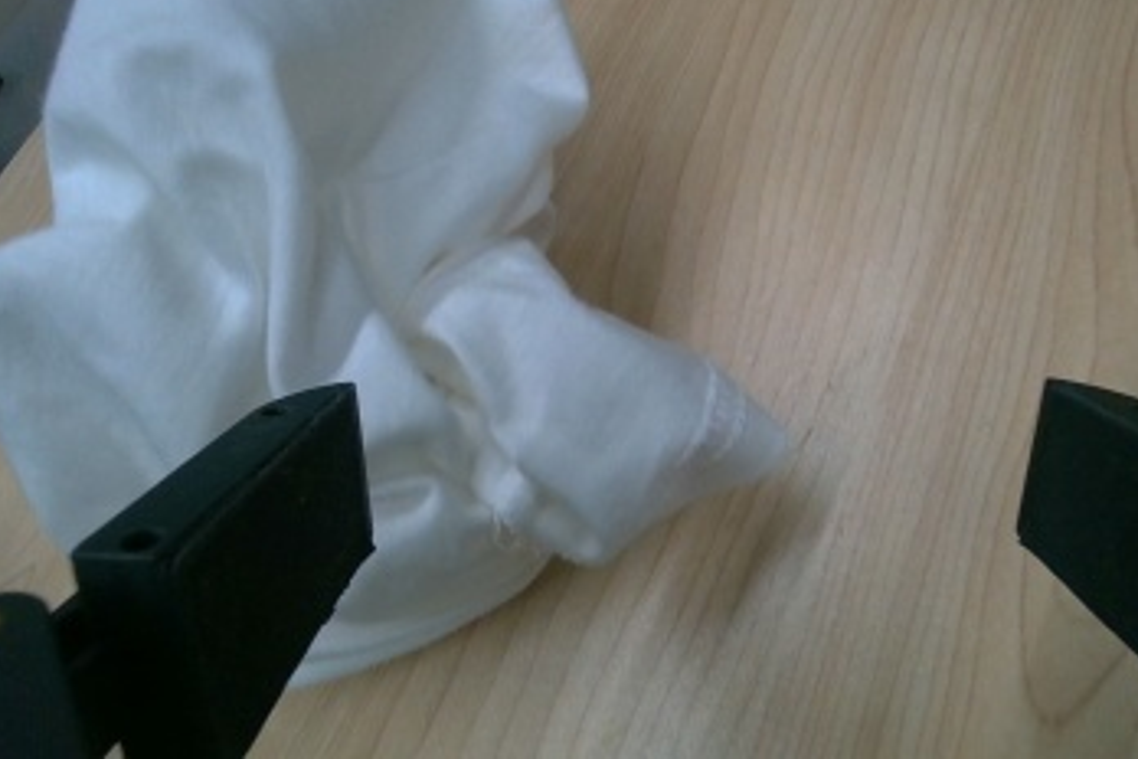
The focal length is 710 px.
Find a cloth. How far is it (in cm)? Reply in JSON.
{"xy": [328, 269], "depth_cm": 10.8}
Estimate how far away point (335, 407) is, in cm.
8.2
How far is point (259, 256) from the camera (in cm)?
10.4
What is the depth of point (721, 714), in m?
0.148
